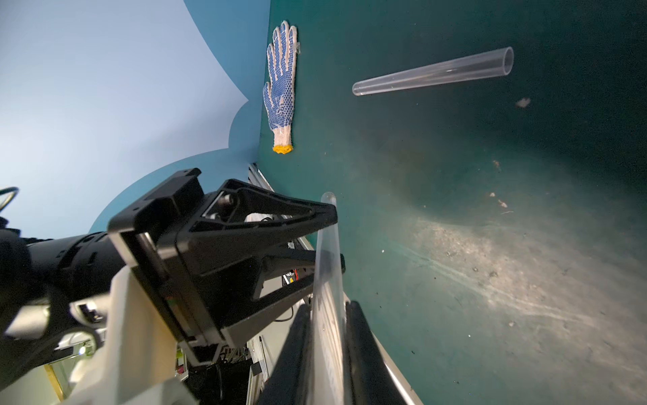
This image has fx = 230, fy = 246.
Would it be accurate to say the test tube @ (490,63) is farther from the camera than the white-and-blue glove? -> no
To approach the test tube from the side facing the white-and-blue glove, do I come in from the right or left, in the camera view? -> left
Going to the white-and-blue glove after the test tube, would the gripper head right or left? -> left
